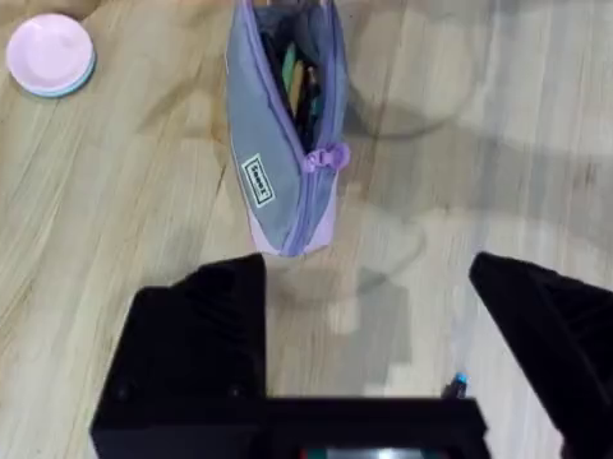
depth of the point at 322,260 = 42 cm
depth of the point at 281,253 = 39 cm
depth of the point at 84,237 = 40 cm
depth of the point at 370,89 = 46 cm
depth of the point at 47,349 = 38 cm
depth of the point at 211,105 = 44 cm
